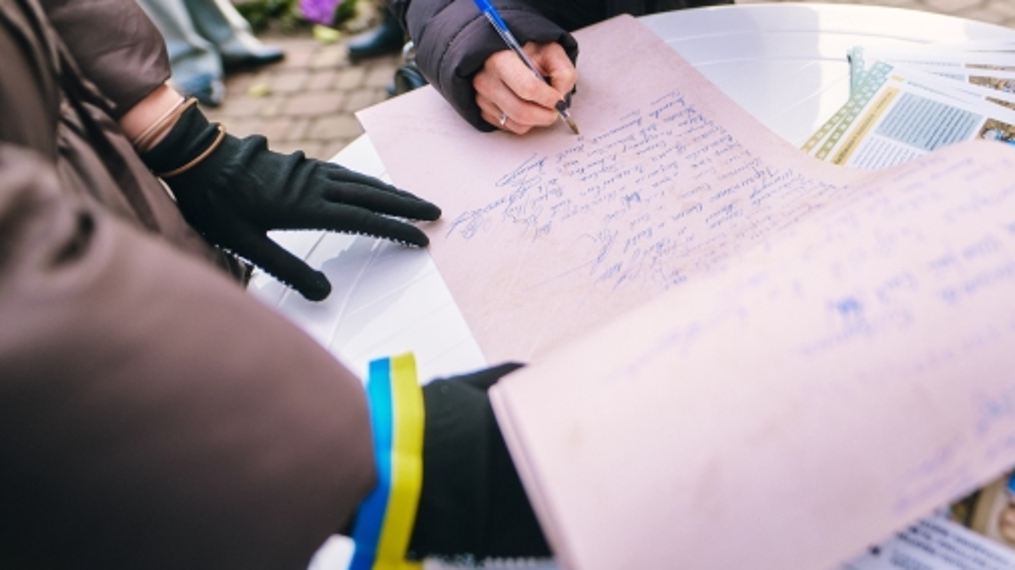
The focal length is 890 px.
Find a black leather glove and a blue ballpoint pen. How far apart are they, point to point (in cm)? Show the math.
Black leather glove: pixel (275, 199), depth ~ 54.8 cm
Blue ballpoint pen: pixel (512, 43), depth ~ 59.9 cm
Gap in the image plane ~ 17.4 cm
Depth gap = 59.9 - 54.8 = 5.1 cm
Total distance = sqrt(gap in the image plane**2 + depth gap**2) = sqrt(17.4**2 + 5.1**2) = 18.1 cm
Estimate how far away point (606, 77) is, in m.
0.652
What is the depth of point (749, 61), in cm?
67.0
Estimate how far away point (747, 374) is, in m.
0.355
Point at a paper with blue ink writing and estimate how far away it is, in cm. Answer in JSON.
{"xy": [596, 191], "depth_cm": 56.5}
